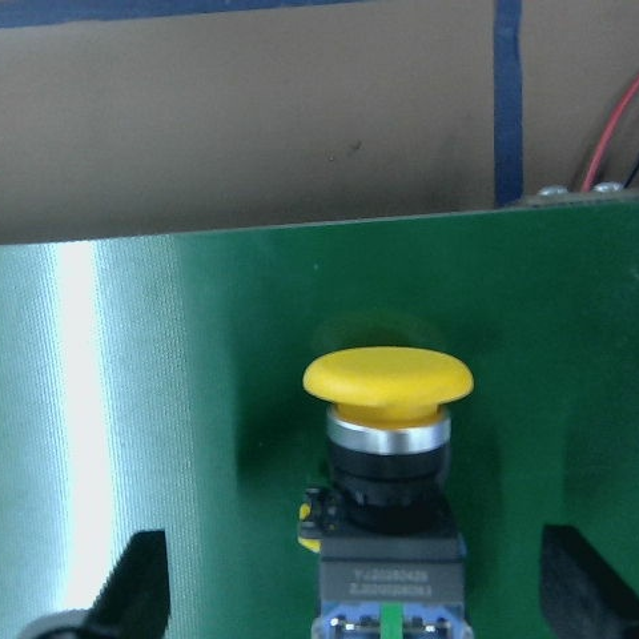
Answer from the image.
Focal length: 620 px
Estimate how far the yellow button at (380, 386) sits to the left or right of the gripper tips. right by 0.006 meters
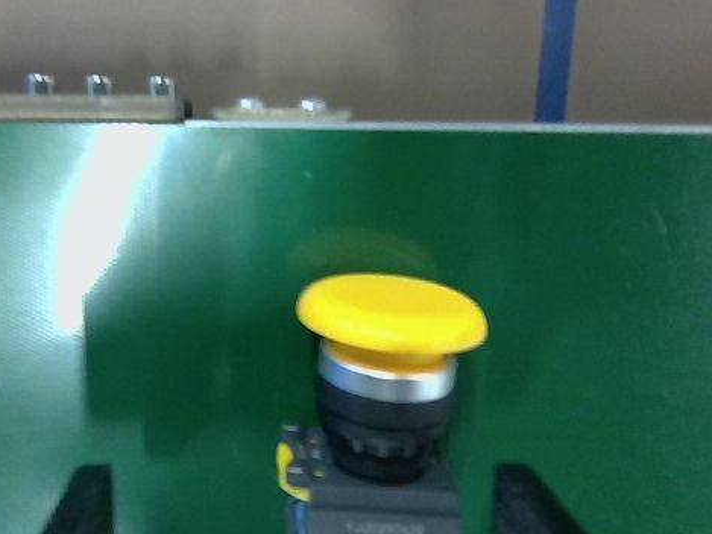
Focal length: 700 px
Estimate how far the yellow button at (389, 322) sits to the left or right of the gripper tips. right by 0.017 meters
